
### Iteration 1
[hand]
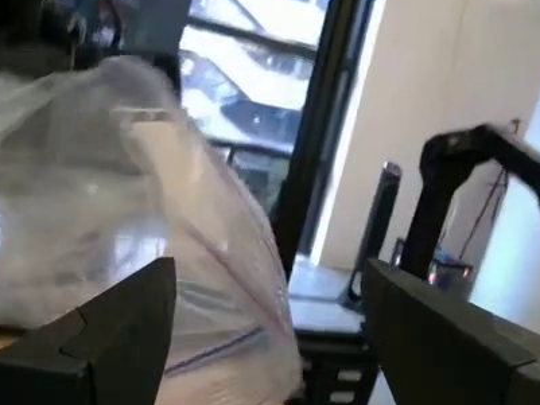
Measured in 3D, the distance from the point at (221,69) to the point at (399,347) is 3.22 m.
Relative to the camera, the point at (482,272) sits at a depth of 3.47 m.
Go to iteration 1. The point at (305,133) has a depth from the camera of 0.66 m.

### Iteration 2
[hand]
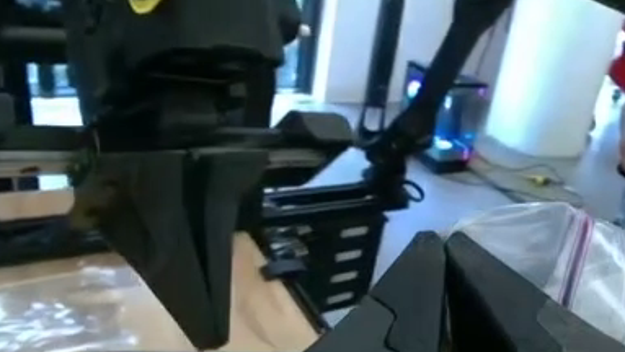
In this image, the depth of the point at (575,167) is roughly 3.02 m.
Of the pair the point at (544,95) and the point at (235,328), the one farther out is the point at (544,95).
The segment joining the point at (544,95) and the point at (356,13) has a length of 1.25 m.
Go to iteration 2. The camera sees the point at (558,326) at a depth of 0.06 m.
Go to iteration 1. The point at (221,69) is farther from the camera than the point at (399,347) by 3.04 m.
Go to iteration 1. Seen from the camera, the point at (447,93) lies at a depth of 3.17 m.
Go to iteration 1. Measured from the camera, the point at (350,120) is 3.19 m away.
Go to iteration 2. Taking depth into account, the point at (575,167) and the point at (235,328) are 2.96 m apart.
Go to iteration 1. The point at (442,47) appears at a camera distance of 3.10 m.
